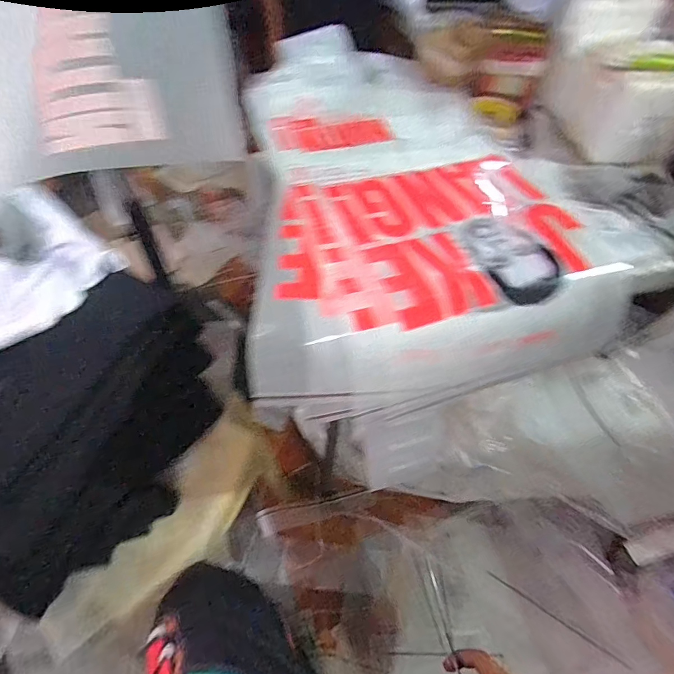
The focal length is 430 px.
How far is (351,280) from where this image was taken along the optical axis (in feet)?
1.54

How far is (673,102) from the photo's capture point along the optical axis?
0.58 metres

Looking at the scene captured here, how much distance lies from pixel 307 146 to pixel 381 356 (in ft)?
1.19

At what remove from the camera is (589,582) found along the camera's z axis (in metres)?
0.94

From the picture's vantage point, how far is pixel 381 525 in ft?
3.36

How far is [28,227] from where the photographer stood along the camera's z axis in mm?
582

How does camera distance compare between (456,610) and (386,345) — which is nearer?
(386,345)

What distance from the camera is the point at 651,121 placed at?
1.953 ft

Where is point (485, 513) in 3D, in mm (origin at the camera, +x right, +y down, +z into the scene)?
(349, 417, 1015)

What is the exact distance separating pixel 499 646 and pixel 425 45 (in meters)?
1.16

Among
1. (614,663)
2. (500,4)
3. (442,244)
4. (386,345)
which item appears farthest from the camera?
(500,4)

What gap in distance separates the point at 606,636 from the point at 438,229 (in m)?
0.95

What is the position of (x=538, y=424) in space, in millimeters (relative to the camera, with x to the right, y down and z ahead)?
(306, 134, 657)

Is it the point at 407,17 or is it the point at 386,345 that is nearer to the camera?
the point at 386,345

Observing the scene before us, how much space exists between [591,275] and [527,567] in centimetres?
73.8

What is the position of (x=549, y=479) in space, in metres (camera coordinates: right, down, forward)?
(0.336, 0.226, 0.683)

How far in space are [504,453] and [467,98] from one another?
0.57 metres

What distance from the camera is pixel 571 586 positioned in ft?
3.08

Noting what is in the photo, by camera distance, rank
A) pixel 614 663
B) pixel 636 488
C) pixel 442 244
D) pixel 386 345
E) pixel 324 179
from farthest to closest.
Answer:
pixel 614 663
pixel 636 488
pixel 324 179
pixel 442 244
pixel 386 345

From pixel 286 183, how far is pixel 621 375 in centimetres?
65.6

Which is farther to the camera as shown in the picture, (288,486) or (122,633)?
(288,486)

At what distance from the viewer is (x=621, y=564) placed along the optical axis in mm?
929

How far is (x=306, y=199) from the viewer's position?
55.7 centimetres
